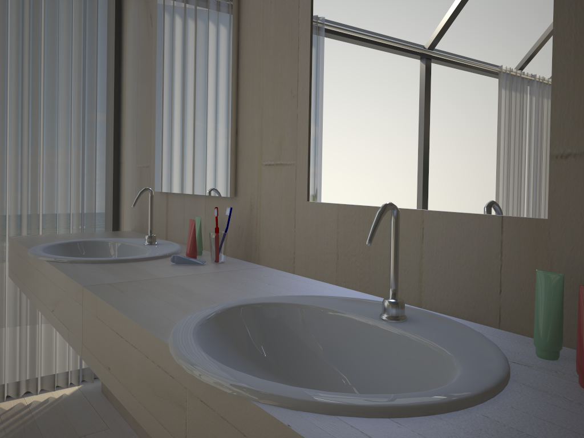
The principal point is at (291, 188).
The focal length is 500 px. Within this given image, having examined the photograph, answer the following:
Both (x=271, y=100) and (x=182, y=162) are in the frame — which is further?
(x=182, y=162)

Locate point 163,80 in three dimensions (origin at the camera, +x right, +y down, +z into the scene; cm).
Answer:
(-54, -45, 212)

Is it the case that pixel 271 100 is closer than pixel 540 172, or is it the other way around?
pixel 540 172

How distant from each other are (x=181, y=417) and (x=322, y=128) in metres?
0.80

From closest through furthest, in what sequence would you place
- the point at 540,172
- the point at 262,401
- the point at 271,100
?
1. the point at 262,401
2. the point at 540,172
3. the point at 271,100

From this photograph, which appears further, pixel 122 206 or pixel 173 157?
pixel 122 206

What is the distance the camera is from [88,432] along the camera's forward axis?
6.73ft

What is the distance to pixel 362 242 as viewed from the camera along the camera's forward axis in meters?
1.20

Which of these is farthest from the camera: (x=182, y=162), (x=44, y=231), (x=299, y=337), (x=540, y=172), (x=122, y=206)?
(x=122, y=206)

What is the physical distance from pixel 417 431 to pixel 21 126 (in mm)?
2247

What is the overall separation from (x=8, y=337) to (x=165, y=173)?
1085 millimetres

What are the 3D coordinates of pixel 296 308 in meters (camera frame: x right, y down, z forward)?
(0.01, 0.25, 1.03)

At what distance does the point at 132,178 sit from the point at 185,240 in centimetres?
67

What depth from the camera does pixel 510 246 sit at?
2.97 ft

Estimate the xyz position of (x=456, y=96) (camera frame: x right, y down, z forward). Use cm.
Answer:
(33, -18, 100)

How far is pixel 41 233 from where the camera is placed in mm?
2347

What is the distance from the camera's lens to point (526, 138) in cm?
89

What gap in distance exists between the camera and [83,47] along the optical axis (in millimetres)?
2400

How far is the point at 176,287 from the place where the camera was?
123cm

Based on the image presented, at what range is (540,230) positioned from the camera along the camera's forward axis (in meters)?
0.86

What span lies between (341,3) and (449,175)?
21.5 inches

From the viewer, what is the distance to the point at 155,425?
0.84 metres

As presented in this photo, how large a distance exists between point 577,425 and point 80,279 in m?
1.14
